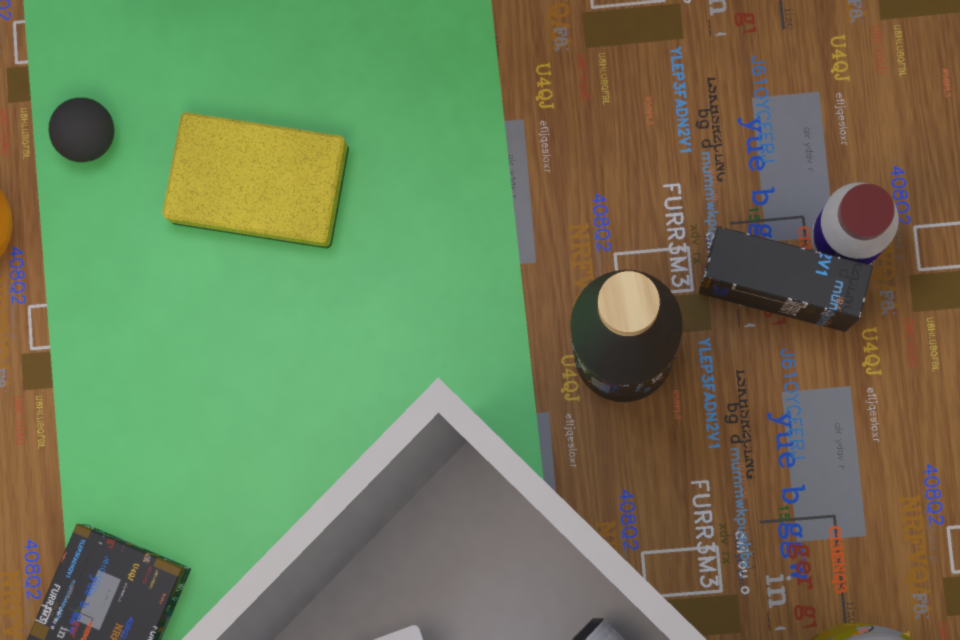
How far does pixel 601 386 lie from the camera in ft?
3.683

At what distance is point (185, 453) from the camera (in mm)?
1203

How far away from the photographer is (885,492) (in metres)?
1.175

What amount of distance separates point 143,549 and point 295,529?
0.243 meters

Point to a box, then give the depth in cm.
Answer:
[785,279], 112.6 cm

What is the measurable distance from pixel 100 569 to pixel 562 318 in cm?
31.4

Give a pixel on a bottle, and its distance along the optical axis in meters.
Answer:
(856, 223), 1.100 meters

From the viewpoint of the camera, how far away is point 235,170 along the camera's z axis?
3.928ft

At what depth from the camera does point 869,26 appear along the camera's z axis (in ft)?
3.973

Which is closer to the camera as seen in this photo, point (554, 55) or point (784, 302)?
point (784, 302)

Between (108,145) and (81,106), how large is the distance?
0.029 meters

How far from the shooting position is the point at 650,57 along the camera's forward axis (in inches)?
47.91

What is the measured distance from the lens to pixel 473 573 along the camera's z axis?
1.180 meters

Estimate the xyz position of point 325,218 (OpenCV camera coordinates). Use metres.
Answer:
(-0.093, -0.061, 1.190)

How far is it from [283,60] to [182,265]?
14.2cm

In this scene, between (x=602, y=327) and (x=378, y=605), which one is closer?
(x=602, y=327)

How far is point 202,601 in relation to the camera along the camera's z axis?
119.1 cm

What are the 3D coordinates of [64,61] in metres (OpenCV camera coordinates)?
(-0.260, -0.162, 1.239)

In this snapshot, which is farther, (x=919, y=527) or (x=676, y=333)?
(x=919, y=527)
